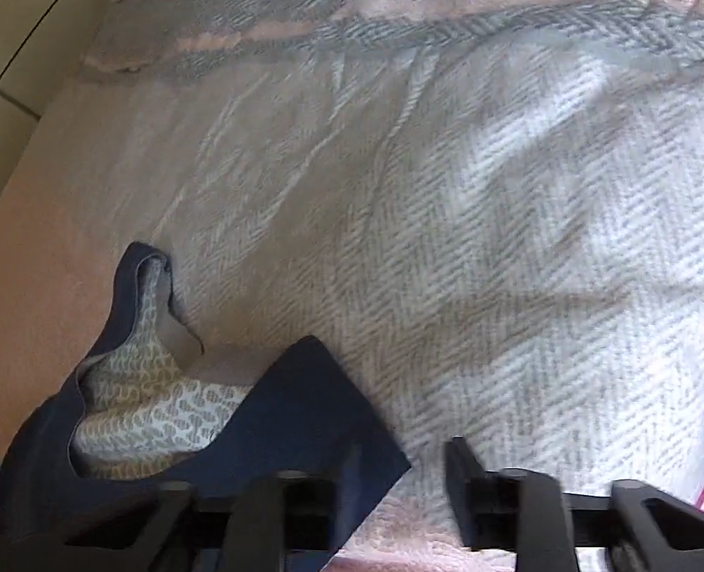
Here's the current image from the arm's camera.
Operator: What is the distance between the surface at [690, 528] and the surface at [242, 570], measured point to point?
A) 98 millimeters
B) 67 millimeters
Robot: B
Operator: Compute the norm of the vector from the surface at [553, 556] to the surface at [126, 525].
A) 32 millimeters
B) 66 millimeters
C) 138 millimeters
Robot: B
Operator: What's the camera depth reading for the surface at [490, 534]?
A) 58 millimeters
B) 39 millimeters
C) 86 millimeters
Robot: C
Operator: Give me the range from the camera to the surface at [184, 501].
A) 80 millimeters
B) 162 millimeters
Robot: A
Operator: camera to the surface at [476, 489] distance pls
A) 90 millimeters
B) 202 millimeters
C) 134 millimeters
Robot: A
